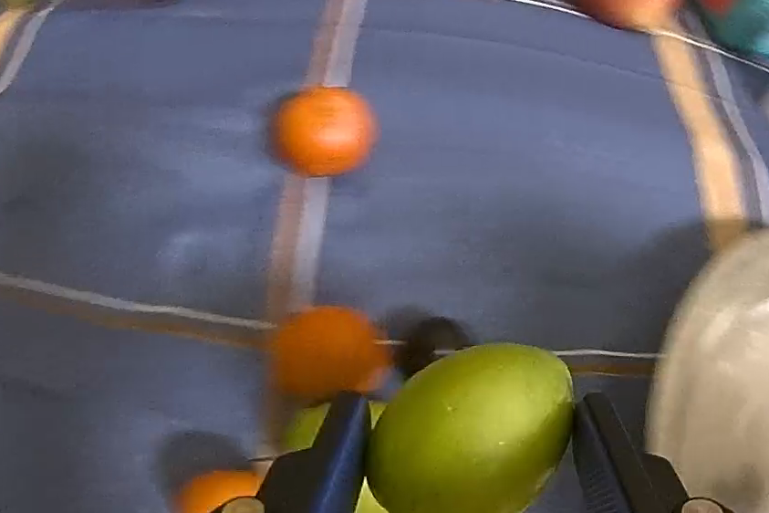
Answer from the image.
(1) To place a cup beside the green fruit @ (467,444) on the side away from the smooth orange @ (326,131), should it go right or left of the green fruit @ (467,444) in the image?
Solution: right
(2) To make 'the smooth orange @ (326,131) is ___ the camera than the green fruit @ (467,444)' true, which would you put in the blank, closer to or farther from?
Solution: farther from
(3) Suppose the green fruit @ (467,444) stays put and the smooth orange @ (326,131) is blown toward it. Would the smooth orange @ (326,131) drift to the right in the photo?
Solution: yes
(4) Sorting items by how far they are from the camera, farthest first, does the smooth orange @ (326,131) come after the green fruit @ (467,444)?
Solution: no
